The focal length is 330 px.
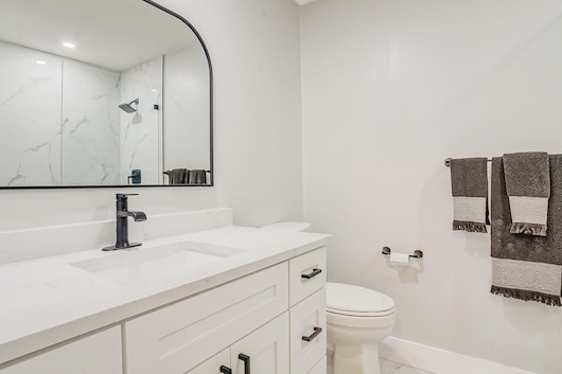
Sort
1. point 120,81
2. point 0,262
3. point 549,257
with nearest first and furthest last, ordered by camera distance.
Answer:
point 0,262, point 120,81, point 549,257

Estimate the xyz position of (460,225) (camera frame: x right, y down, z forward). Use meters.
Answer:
(0.93, 0.20, 1.81)

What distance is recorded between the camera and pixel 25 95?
0.95m

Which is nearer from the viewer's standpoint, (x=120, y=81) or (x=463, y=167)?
(x=120, y=81)

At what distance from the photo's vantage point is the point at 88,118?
3.63 ft

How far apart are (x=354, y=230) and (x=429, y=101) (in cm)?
90

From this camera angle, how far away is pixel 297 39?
236cm

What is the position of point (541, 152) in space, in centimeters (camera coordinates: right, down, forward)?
(122, -17, 166)

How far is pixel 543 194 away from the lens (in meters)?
1.59

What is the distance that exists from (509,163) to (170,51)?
166 cm

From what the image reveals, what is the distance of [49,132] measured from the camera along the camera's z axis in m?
1.00

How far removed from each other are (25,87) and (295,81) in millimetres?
1682

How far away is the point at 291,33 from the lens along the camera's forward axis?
2.28 metres

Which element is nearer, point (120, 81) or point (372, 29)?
point (120, 81)

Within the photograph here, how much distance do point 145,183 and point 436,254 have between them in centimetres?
162

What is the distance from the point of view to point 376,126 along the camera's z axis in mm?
2129

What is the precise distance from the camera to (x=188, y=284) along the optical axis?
0.73 meters

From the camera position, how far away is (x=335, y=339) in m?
1.63

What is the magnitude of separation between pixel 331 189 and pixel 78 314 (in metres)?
1.89

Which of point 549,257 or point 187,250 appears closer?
point 187,250

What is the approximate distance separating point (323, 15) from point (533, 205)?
65.9 inches

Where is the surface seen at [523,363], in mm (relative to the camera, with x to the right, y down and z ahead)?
(1209, 886, 1779)

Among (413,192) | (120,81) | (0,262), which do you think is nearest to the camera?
(0,262)
